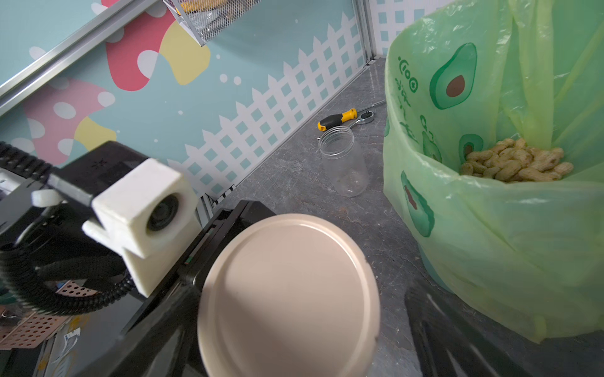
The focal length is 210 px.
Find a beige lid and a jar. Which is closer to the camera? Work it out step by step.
Beige lid: pixel (288, 319), depth ≈ 9.4 cm
Jar: pixel (344, 166), depth ≈ 37.4 cm
Compare the depths: 9.4 < 37.4
Closer to the camera: beige lid
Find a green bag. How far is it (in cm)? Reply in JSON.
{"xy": [494, 68], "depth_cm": 21.9}
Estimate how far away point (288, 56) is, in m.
0.628
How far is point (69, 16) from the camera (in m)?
0.388
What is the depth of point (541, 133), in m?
0.237
